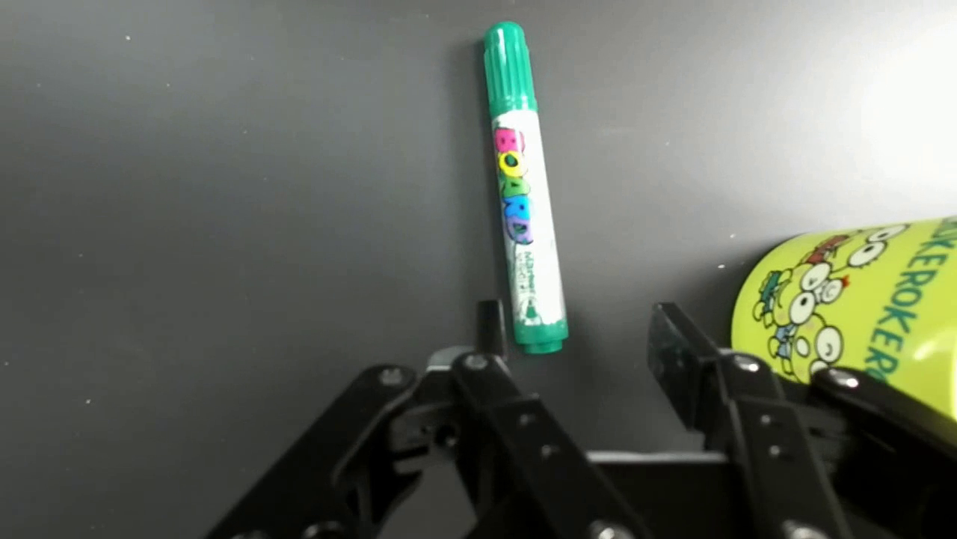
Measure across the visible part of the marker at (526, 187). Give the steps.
Actual span ≈ 1.8 cm
Endpoints: (498, 191), (547, 185)
Apparent span = √((547 - 498)² + (191 - 185)²) = 49 px
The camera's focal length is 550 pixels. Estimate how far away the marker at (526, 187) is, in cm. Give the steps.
Depth = focal length × actual span / apparent span = 550 × 1.8 / 49 = 20.2 cm
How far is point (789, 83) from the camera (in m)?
0.22
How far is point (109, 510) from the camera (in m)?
0.20
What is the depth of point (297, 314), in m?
0.20
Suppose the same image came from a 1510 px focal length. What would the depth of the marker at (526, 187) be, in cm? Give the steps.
Depth = focal length × actual span / apparent span = 1510 × 1.8 / 49 = 55.5 cm
